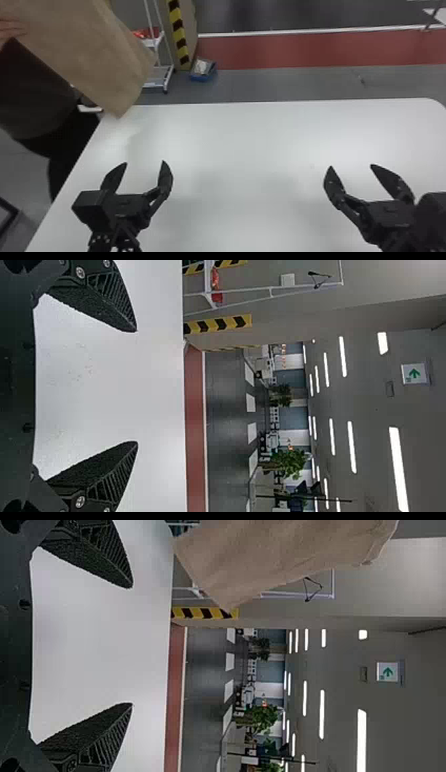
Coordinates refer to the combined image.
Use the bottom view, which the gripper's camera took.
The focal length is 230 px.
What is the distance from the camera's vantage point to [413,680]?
2497 mm

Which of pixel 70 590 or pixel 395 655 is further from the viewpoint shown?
pixel 395 655

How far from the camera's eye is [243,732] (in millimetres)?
9307

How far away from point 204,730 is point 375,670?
9.996 ft

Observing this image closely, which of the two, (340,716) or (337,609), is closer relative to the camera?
(337,609)

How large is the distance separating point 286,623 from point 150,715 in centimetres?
211.4

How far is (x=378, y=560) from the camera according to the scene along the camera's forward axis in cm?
193.8

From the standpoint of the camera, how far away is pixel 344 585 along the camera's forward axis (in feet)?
6.46

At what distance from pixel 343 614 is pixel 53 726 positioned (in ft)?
6.98

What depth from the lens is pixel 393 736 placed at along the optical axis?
110.41 inches

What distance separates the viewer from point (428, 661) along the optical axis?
2.29 metres

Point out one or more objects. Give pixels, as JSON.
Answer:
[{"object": "towel", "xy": [274, 556]}]

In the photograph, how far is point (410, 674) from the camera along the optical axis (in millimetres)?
2541

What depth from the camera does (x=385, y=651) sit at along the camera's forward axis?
308.1 centimetres

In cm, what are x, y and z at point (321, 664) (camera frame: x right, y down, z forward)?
(276.6, 54.6, 639.7)

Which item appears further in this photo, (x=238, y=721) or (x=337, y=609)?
(x=238, y=721)

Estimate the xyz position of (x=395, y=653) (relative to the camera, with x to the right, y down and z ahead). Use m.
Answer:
(2.178, 0.112, 2.841)

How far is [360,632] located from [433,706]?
73.05 inches
